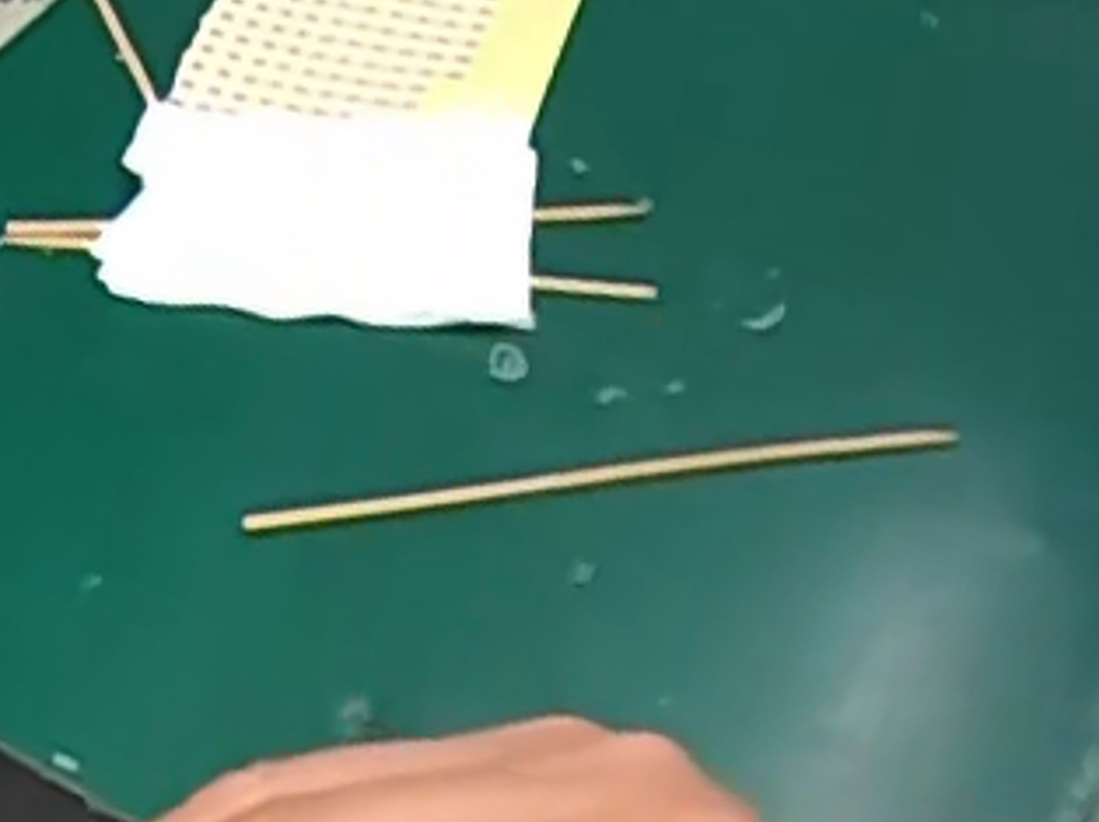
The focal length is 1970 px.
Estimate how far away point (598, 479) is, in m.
0.387
